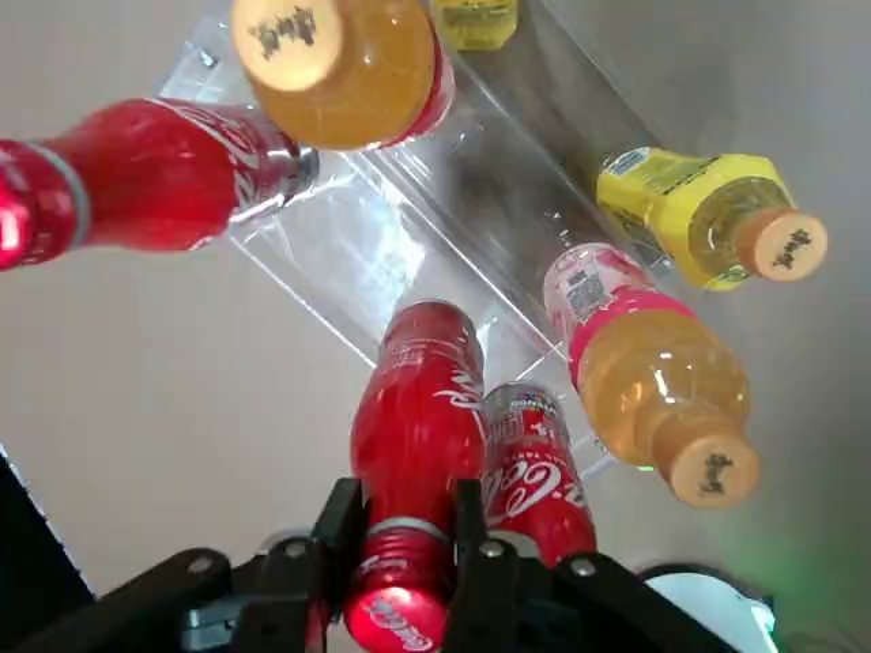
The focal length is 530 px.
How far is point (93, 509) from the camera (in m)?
0.58
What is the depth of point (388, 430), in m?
0.16
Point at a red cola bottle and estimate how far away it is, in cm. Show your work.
Pixel: (153, 176)
Edges: (147, 99), (163, 251)
Apparent size = sqrt((163 - 147)^2 + (251 - 99)^2) = 153 px
Actual size: about 4.7 cm
Distance = focal length * actual size / apparent size = 530 * 4.7 / 153 = 16.3 cm
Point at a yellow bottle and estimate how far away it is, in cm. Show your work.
Pixel: (721, 214)
Edges: (707, 288), (716, 157)
Apparent size = sqrt((716 - 707)^2 + (288 - 157)^2) = 131 px
Actual size: about 6.5 cm
Distance = focal length * actual size / apparent size = 530 * 6.5 / 131 = 26.3 cm
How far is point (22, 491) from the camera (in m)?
0.60
